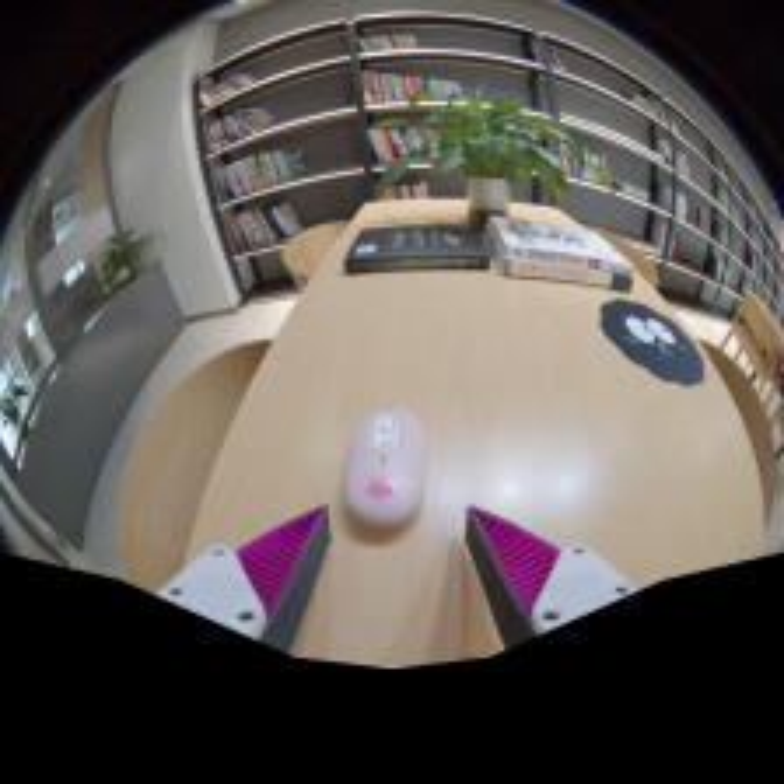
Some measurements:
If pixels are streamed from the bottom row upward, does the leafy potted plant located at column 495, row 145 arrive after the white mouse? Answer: yes
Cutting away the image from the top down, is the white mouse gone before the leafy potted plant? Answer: no
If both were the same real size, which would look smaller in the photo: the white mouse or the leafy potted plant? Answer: the leafy potted plant
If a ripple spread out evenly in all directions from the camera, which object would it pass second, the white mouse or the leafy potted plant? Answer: the leafy potted plant
